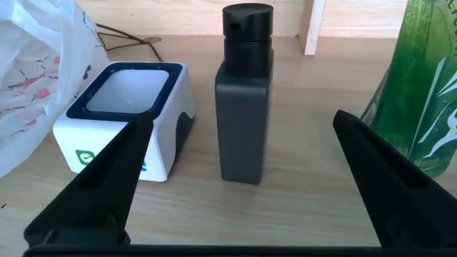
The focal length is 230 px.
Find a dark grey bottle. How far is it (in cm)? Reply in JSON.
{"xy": [245, 122], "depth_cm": 15.8}
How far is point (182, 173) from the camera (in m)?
0.222
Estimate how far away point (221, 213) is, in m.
0.190
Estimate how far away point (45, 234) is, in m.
0.060
